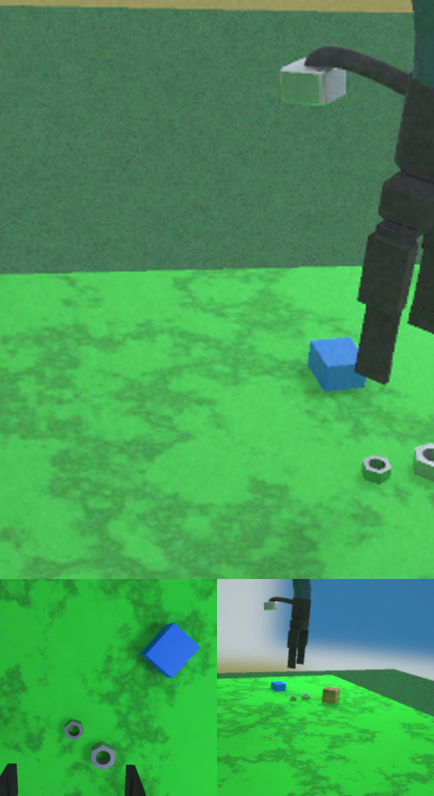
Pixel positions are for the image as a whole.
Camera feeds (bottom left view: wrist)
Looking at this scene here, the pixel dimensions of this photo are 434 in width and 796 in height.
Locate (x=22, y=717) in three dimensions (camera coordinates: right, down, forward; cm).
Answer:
(-9.7, 3.4, 26.6)

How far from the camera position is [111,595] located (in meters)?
0.254

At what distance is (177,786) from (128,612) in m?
0.211

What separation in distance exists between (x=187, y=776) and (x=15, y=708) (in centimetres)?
21.7

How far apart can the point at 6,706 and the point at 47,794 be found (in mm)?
116

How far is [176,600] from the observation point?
26.2 centimetres

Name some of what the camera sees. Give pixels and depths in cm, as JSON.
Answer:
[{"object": "block", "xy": [170, 650], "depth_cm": 24.4}, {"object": "nut", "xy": [72, 734], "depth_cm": 26.9}]

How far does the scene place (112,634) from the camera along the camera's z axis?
0.261 m

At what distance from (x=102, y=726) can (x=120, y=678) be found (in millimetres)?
58

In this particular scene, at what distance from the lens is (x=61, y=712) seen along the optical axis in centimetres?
27.0

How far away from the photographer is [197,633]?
0.270 m

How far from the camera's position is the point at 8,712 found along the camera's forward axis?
26.4 centimetres

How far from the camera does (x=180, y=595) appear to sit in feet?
0.857

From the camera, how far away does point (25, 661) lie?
0.841 ft

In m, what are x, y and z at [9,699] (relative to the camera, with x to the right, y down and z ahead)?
(-0.110, 0.013, 0.261)
